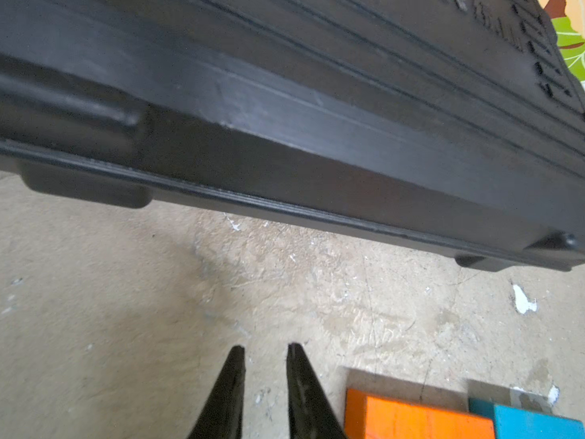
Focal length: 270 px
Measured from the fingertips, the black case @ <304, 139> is 7.2cm away.
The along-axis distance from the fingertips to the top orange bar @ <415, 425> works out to 0.9cm.
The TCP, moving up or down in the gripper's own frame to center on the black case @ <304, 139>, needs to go 6.9cm up.
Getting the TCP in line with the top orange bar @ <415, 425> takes 6.9cm to the right and 5.7cm down.
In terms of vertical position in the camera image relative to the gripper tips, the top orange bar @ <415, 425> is further down.
